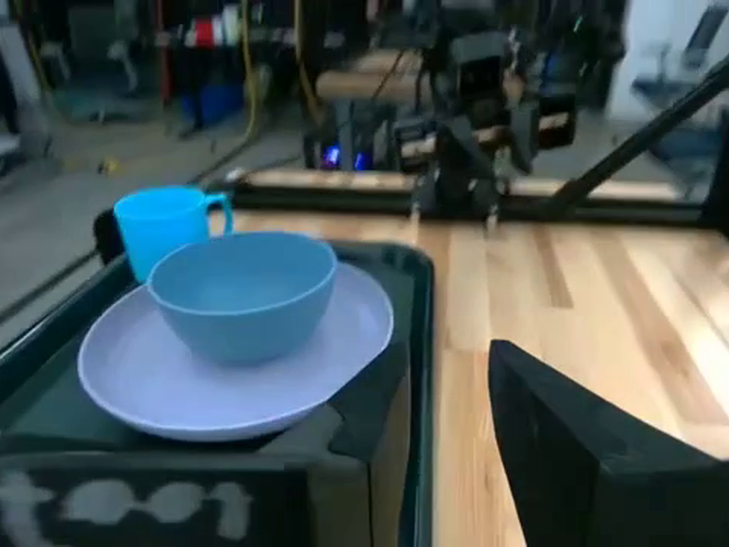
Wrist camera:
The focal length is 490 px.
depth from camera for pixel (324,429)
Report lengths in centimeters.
About 6.7 cm.

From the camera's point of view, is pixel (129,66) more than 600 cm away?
Nope.

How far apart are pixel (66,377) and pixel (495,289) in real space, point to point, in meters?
About 0.405 m.

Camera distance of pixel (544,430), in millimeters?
About 71 mm.

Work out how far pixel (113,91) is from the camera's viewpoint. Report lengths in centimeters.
About 414.3 cm.

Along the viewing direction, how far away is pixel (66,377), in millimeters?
About 423 mm.

